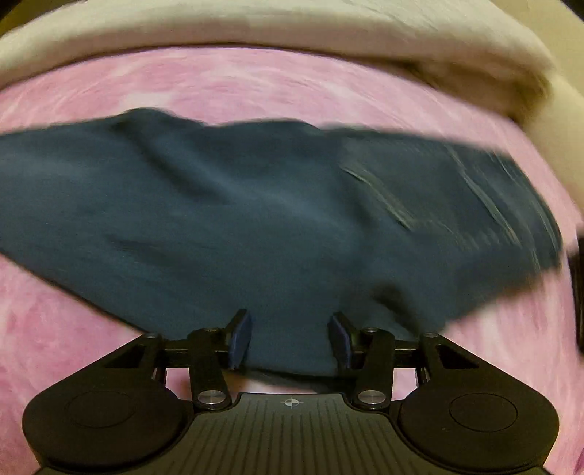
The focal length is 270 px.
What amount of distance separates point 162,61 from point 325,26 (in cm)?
30.5

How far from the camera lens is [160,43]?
35.1cm

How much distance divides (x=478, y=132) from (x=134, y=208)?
56.6 cm

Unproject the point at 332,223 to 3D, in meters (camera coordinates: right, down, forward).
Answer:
(0.034, -0.018, 0.190)

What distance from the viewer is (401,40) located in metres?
0.400

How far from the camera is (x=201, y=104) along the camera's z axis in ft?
0.933

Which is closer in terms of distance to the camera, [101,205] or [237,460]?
[237,460]

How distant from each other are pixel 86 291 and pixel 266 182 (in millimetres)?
152

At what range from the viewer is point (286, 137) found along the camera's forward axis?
233mm

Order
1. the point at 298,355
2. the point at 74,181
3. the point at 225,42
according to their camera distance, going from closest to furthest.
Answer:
the point at 298,355, the point at 74,181, the point at 225,42

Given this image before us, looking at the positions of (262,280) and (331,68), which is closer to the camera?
(262,280)

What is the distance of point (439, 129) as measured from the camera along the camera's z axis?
34.6cm

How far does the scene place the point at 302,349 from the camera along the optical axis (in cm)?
12.9

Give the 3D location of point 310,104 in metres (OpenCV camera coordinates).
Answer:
(0.034, -0.185, 0.313)

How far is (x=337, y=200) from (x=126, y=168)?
17.7cm

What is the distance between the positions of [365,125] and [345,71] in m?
0.177

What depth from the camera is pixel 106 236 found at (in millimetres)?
161

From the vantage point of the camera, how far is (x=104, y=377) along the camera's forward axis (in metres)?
0.056

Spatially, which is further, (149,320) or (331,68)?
(331,68)

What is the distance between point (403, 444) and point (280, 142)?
23.3 centimetres

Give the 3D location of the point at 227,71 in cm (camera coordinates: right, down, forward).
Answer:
(-8.2, -25.6, 32.8)

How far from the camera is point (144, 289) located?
0.487 ft

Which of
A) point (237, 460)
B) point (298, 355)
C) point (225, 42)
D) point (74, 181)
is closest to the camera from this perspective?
point (237, 460)
